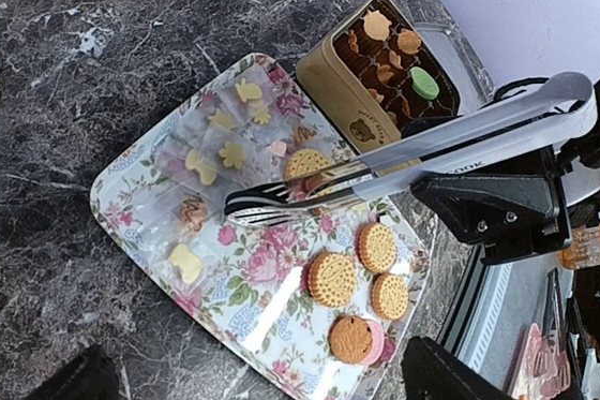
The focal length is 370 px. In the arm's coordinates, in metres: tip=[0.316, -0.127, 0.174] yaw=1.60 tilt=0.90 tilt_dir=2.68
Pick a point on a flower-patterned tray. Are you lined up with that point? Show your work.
Flower-patterned tray: pixel (249, 298)
Spot straight below the gripper: (138, 325)
Gap right in the picture ≈ 0.082 m
Gap up in the picture ≈ 0.021 m
Picture right, in the arm's axes = (cos(yaw), sin(yaw)) = (cos(1.60), sin(1.60)) = (-0.029, 1.000)
Picture up, in the arm's axes = (-sin(yaw), cos(yaw)) = (-1.000, -0.029)
Move = gap right * picture right + gap up * picture up = 0.082 * (-0.029, 1.000) + 0.021 * (-1.000, -0.029) = (-0.023, 0.081) m
Target = tip + move = (0.316, -0.127) + (-0.023, 0.081) = (0.293, -0.046) m
Length of the move = sqrt((-0.023)^2 + 0.081^2) = 0.084 m
Lined up (within 0.02 m)? 0.084 >= 0.02, so no
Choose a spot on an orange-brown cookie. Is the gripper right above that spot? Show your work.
Orange-brown cookie: pixel (351, 332)
Spot straight below the gripper: (138, 325)
Gap right in the picture ≈ 0.178 m
Gap up in the picture ≈ -0.014 m
Picture right, in the arm's axes = (cos(yaw), sin(yaw)) = (cos(1.60), sin(1.60)) = (-0.029, 1.000)
Picture up, in the arm's axes = (-sin(yaw), cos(yaw)) = (-1.000, -0.029)
Move = gap right * picture right + gap up * picture up = 0.178 * (-0.029, 1.000) + (-0.014) * (-1.000, -0.029) = (0.009, 0.178) m
Target = tip + move = (0.316, -0.127) + (0.009, 0.178) = (0.325, 0.051) m
Length of the move = sqrt(0.009^2 + 0.178^2) = 0.178 m
Lined up (within 0.02 m)? 0.178 >= 0.02, so no
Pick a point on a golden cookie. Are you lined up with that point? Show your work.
Golden cookie: pixel (389, 297)
Spot straight below the gripper: (138, 325)
Gap right in the picture ≈ 0.230 m
Gap up in the picture ≈ 0.014 m
Picture right, in the arm's axes = (cos(yaw), sin(yaw)) = (cos(1.60), sin(1.60)) = (-0.029, 1.000)
Picture up, in the arm's axes = (-sin(yaw), cos(yaw)) = (-1.000, -0.029)
Move = gap right * picture right + gap up * picture up = 0.230 * (-0.029, 1.000) + 0.014 * (-1.000, -0.029) = (-0.021, 0.230) m
Target = tip + move = (0.316, -0.127) + (-0.021, 0.230) = (0.295, 0.103) m
Length of the move = sqrt((-0.021)^2 + 0.230^2) = 0.231 m
Lined up (within 0.02 m)? 0.231 >= 0.02, so no
